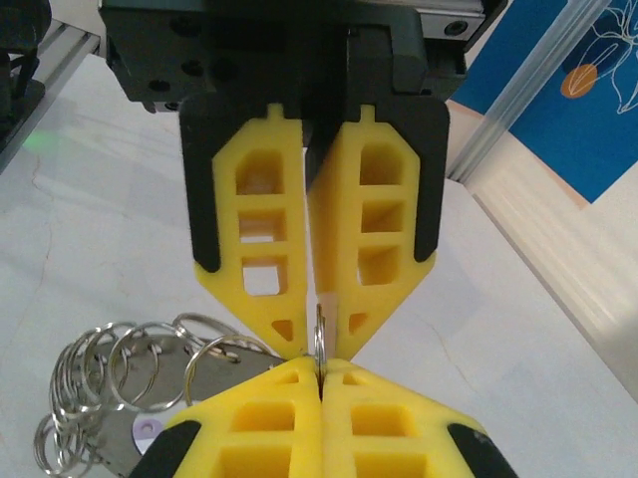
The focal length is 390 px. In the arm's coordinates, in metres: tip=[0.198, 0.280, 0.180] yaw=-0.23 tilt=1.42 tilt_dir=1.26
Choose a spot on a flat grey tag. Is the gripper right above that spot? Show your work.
Flat grey tag: pixel (150, 428)
Where the gripper would land: below the picture
Offset right in the picture ≈ -0.028 m
Offset up in the picture ≈ 0.053 m
Picture right, in the arm's axes = (cos(yaw), sin(yaw)) = (cos(-0.23), sin(-0.23)) = (0.974, -0.228)
Picture up, in the arm's axes = (-sin(yaw), cos(yaw)) = (0.228, 0.974)
Move = offset right * picture right + offset up * picture up = -0.028 * (0.974, -0.228) + 0.053 * (0.228, 0.974) = (-0.015, 0.058) m
Goal = tip + move = (0.198, 0.280) + (-0.015, 0.058) = (0.183, 0.338) m
Length of the move = sqrt((-0.015)^2 + 0.058^2) = 0.060 m
Lined up (within 0.02 m)? 0.060 >= 0.02, so no
